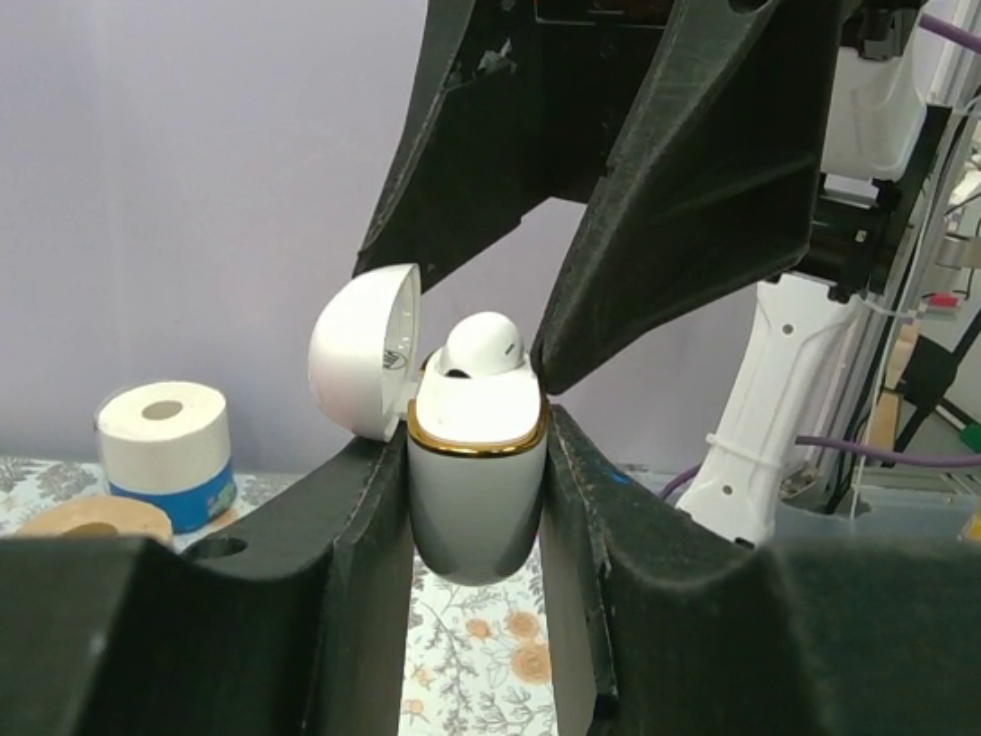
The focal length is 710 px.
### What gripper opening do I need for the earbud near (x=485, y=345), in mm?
15mm

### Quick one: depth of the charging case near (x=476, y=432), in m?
0.109m

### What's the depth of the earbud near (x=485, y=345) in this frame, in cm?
13.1cm

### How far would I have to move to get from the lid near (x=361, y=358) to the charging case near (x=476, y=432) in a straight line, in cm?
2.1cm

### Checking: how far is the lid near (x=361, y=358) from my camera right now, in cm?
10.5cm

